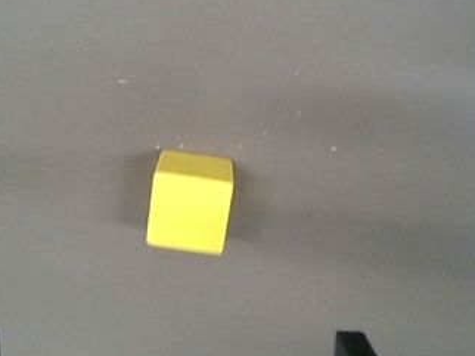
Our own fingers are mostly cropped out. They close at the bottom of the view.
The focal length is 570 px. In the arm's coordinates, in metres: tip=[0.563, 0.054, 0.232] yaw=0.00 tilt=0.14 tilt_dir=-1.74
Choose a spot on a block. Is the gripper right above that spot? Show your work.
Block: at (192, 189)
Spot straight below the gripper: (199, 135)
Error right in the image ≈ -0.003 m
Error up in the image ≈ -0.022 m
Image right, in the arm's axes = (cos(yaw), sin(yaw)) = (cos(0.00), sin(0.00)) = (1.000, 0.000)
Image up, in the arm's axes = (-sin(yaw), cos(yaw)) = (0.000, 1.000)
Move = error right * image right + error up * image up = -0.003 * (1.000, 0.000) + (-0.022) * (0.000, 1.000) = (-0.003, -0.022) m
Goal = tip + move = (0.563, 0.054) + (-0.003, -0.022) = (0.560, 0.032) m
Length of the move = sqrt((-0.003)^2 + (-0.022)^2) = 0.022 m
Lined up (within 0.02 m)? 0.022 >= 0.02, so no
